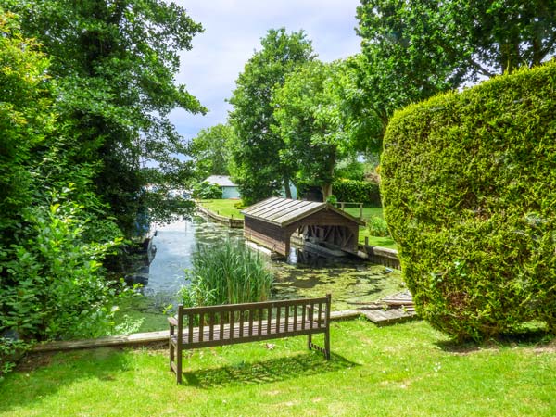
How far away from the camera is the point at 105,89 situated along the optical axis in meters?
11.1

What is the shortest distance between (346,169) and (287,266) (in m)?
17.3

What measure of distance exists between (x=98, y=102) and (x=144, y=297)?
254 inches

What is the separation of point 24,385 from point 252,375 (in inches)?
115

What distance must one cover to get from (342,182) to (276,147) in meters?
7.42

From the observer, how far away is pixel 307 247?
22031 mm

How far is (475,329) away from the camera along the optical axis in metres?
5.48

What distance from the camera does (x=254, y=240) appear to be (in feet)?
73.7

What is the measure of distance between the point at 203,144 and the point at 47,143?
7919mm

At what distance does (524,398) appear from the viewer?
3660 mm

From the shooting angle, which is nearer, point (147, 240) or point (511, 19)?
point (511, 19)

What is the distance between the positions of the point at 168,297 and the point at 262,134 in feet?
80.4

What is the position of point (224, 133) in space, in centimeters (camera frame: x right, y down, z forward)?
(-1010, -1414, 6781)

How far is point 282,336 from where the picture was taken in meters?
5.54

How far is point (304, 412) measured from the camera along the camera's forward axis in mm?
3770

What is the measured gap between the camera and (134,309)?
10742 mm

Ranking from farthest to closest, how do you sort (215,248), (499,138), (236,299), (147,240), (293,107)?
(293,107), (147,240), (215,248), (236,299), (499,138)

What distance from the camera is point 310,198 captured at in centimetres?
3659

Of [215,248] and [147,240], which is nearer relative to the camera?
[215,248]

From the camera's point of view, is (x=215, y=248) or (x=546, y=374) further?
(x=215, y=248)

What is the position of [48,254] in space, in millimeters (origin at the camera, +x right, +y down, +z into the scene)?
(-3413, 683, 5324)

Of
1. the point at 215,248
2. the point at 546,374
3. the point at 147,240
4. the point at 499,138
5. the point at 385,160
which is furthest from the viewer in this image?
the point at 147,240

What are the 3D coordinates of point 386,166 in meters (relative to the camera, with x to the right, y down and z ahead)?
(1.97, -0.76, 6.48)
